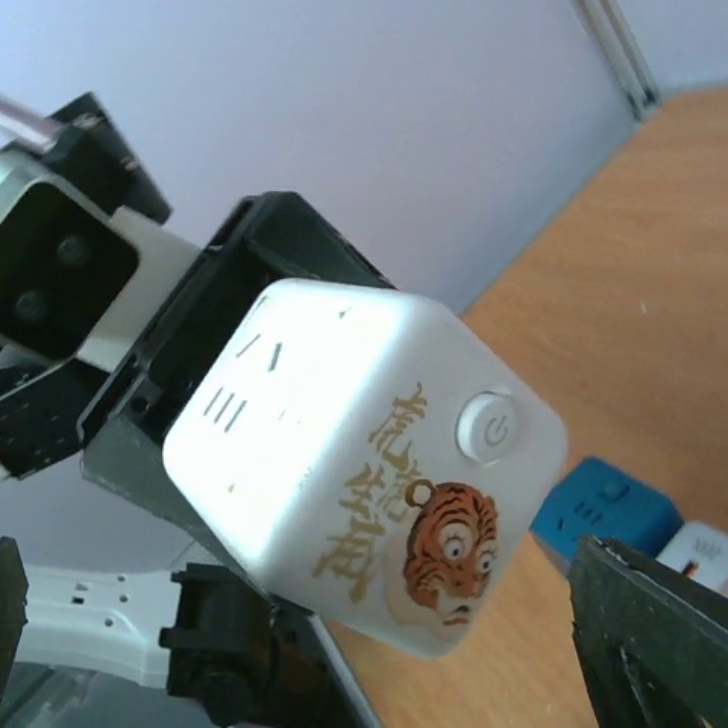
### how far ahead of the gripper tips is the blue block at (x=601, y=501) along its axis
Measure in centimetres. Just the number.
18.9

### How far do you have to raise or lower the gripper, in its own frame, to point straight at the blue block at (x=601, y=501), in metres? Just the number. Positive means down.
0.139

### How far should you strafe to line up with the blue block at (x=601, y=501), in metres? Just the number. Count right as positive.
0.167

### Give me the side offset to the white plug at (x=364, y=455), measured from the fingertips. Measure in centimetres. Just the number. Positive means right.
1.1

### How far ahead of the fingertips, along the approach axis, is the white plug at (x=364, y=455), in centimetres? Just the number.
1.0

